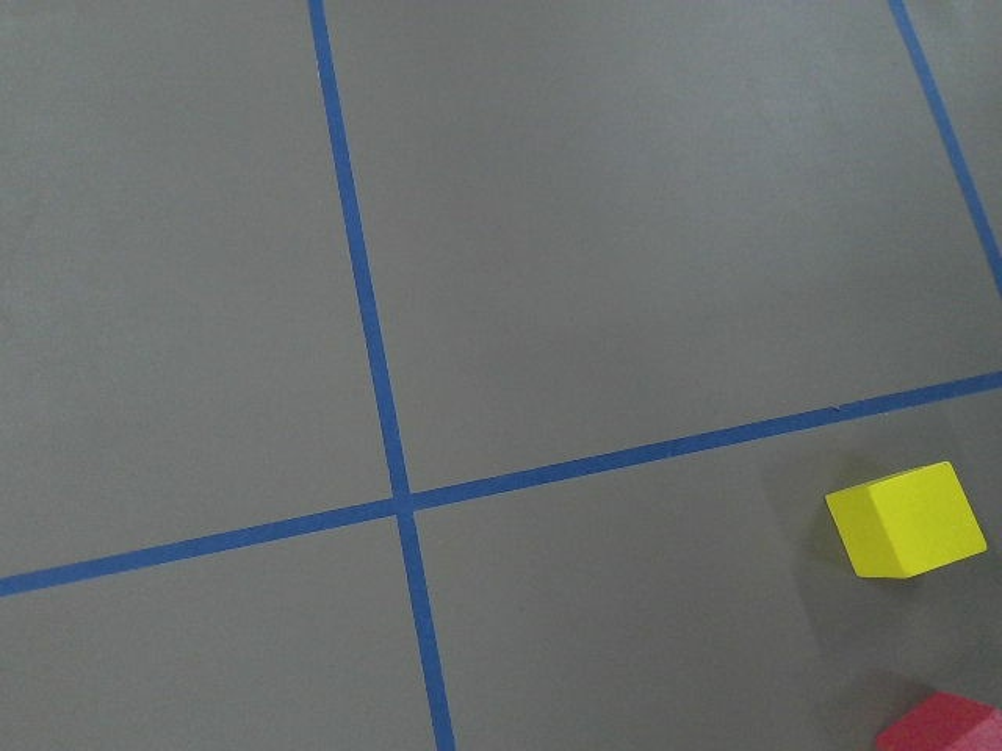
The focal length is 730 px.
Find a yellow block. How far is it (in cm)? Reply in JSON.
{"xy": [905, 524], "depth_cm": 38.2}
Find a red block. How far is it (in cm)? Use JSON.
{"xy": [944, 723], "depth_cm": 38.2}
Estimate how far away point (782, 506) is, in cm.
43.1
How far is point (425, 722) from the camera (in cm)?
39.8
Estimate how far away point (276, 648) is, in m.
0.40
